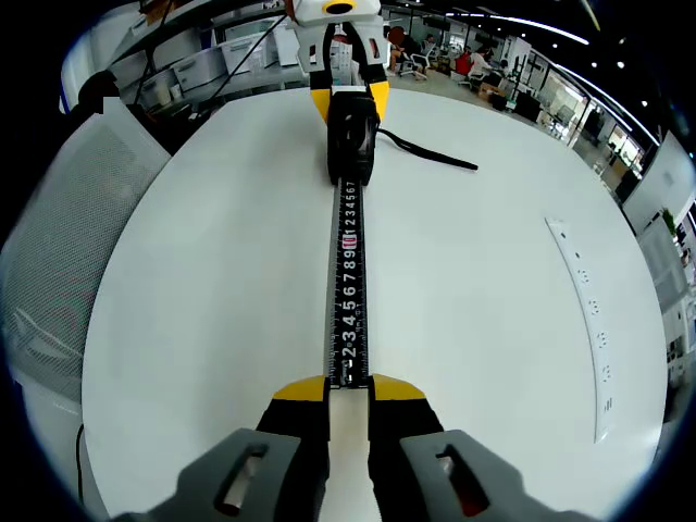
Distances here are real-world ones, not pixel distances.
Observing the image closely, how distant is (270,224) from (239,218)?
3.5cm

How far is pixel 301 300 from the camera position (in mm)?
159

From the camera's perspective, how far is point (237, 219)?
19.7 centimetres

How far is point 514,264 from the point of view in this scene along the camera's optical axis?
0.182 meters

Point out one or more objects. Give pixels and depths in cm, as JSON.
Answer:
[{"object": "blade", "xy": [348, 283], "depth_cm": 15.5}]

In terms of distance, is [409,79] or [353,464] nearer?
[353,464]

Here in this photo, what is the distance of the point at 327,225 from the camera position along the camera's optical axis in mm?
194

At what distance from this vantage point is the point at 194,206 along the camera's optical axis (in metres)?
0.208

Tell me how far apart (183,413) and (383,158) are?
32.2 centimetres

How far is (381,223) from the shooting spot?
0.649ft

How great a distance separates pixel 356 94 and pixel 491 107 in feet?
14.312

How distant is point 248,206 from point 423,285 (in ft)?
0.584

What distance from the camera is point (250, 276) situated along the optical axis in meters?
0.167

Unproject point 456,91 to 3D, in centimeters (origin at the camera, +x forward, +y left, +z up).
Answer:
(282.4, -181.9, 309.8)

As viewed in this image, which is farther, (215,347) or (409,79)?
(409,79)

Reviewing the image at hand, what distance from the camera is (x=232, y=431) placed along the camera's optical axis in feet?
0.355

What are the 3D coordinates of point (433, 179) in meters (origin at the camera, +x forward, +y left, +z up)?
(0.235, -0.092, 0.101)

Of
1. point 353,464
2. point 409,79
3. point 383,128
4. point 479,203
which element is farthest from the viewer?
point 409,79
